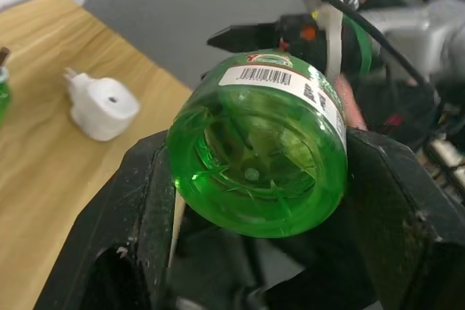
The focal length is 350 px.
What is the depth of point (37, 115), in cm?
33.8
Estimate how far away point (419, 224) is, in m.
0.06
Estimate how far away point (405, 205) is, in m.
0.06
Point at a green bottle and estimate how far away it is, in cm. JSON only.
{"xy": [258, 155], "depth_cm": 9.0}
